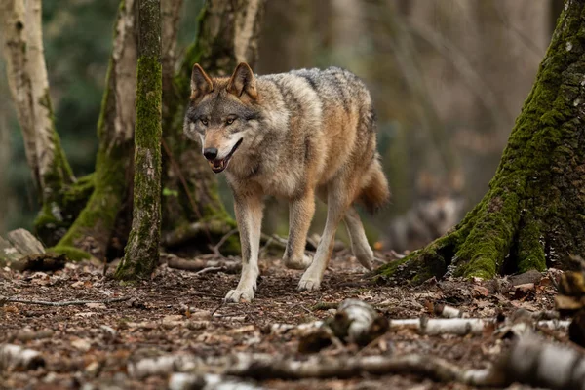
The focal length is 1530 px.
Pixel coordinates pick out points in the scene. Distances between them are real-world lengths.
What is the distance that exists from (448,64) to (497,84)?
9308 millimetres

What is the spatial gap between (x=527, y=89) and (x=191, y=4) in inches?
784

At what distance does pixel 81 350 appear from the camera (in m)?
8.19

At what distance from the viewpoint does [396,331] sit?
27.0 ft

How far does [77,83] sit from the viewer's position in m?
28.5

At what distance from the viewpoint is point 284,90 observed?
13633mm

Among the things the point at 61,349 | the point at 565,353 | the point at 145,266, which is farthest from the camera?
the point at 145,266

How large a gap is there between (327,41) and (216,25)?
18.2m

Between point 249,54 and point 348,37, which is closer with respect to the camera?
point 249,54

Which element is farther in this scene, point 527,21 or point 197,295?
point 527,21

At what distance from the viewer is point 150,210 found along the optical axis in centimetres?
1301

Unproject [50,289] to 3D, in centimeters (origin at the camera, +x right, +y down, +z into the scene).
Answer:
(-208, 81, 1312)

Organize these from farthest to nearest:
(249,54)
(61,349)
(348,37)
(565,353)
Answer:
1. (348,37)
2. (249,54)
3. (61,349)
4. (565,353)

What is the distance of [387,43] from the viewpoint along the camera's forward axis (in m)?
46.5

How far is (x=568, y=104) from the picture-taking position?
11.9 metres

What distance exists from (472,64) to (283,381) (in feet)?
144

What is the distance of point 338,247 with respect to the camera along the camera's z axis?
67.0ft

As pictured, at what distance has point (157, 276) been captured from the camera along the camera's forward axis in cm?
1379

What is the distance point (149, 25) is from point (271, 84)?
138cm

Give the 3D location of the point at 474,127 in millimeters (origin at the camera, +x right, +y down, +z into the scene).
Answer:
(6350, -2366, 53500)

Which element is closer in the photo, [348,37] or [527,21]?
[527,21]

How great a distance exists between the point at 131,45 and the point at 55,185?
238 cm

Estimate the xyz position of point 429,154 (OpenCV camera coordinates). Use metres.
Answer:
(4.89, -1.44, 54.69)
